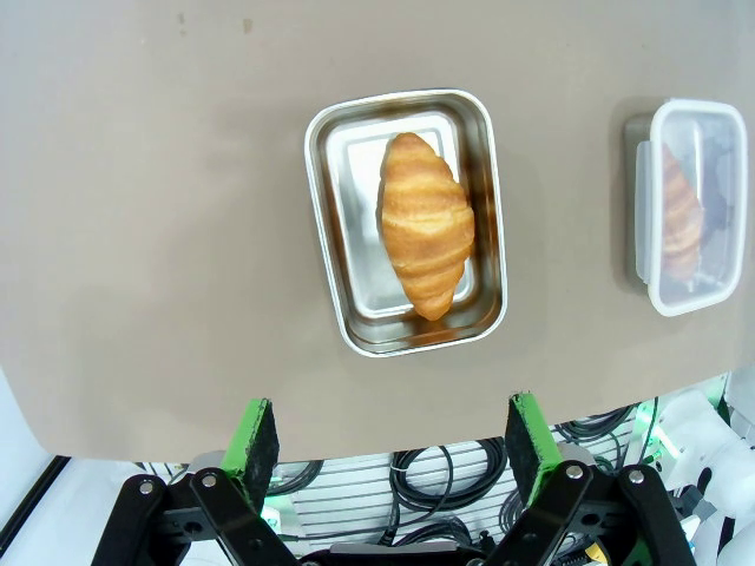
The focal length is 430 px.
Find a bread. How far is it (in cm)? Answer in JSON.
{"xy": [426, 215], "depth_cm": 29.3}
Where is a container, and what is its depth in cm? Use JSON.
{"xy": [349, 135], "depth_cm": 31.5}
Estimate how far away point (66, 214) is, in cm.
31.4
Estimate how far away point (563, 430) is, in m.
0.60
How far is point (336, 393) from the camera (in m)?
0.39
